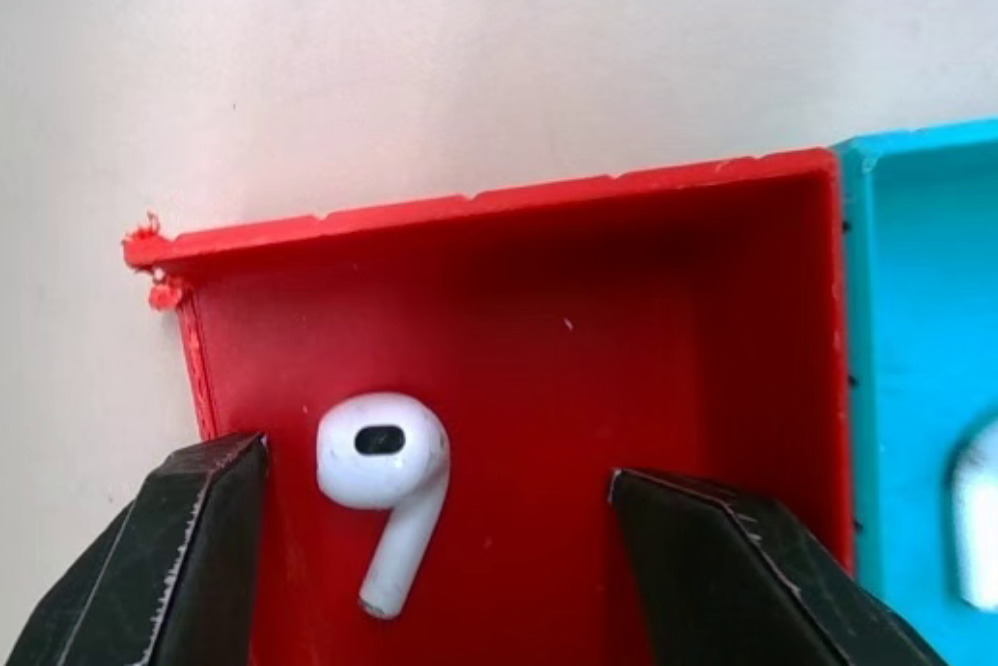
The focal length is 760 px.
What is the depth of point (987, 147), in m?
0.083
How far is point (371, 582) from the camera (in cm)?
10.3
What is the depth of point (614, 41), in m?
0.100
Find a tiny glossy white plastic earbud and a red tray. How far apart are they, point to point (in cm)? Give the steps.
Tiny glossy white plastic earbud: at (985, 470), depth: about 9.6 cm
Red tray: at (585, 329), depth: about 10.1 cm
Difference in the image plane: about 5.3 cm
Depth difference = 10.1 - 9.6 = 0.5 cm
Total distance = sqrt(difference in the image plane^2 + depth difference^2) = sqrt(5.3^2 + 0.5^2) = 5.3 cm
